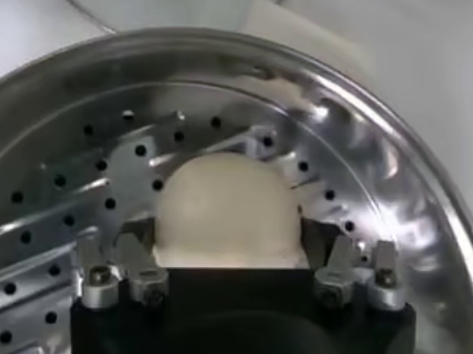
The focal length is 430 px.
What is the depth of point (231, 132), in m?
0.269
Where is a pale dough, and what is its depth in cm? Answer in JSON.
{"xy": [225, 211], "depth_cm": 22.1}
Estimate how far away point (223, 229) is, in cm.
21.8
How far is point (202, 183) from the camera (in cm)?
22.7
